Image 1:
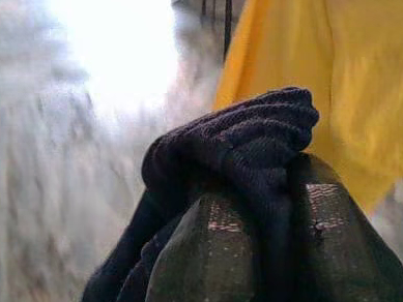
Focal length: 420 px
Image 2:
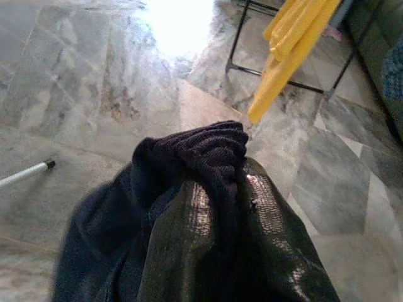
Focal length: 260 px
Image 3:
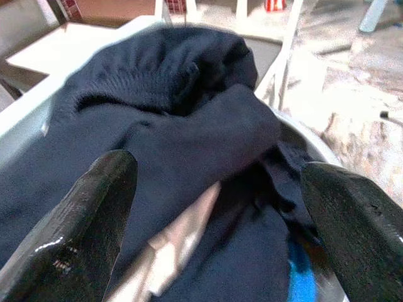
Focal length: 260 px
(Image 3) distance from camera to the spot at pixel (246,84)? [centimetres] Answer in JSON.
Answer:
{"estimate_cm": 27.6}
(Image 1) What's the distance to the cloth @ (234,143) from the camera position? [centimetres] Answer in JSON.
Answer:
{"estimate_cm": 7.8}
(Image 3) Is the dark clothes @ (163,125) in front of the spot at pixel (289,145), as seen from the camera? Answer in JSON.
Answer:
{"estimate": true}
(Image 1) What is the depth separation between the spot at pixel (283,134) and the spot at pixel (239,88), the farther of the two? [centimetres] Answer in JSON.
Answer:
{"estimate_cm": 68.3}
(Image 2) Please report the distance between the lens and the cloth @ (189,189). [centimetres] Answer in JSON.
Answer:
{"estimate_cm": 6.8}
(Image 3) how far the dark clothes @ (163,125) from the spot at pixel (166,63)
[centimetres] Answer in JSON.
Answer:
{"estimate_cm": 10.1}
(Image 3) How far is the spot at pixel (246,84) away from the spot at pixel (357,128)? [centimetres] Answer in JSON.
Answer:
{"estimate_cm": 94.2}
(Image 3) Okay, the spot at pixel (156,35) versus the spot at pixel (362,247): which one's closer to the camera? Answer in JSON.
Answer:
{"estimate": "spot at pixel (362,247)"}
